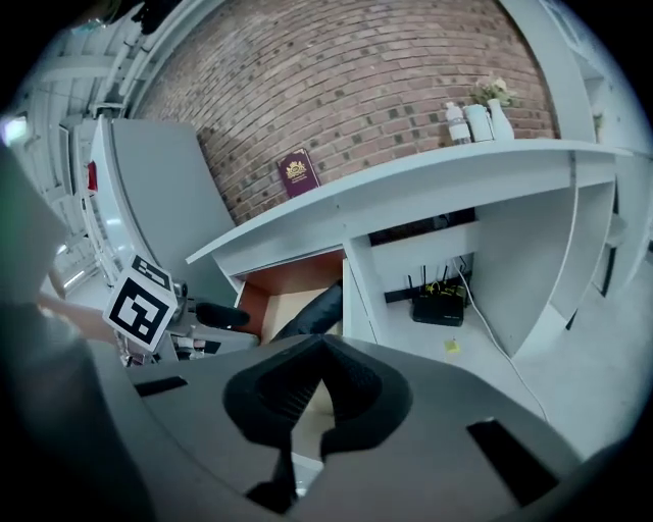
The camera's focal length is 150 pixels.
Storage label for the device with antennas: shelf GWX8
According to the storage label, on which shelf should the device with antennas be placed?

Shelf GWX8

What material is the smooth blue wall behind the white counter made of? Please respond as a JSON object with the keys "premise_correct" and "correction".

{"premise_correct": false, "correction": "The wall behind the counter is not smooth and blue; it has a reddish-brown brick pattern."}

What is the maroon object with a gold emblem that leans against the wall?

A passport

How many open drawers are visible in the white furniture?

One open drawer

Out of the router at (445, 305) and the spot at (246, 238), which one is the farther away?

The router at (445, 305).

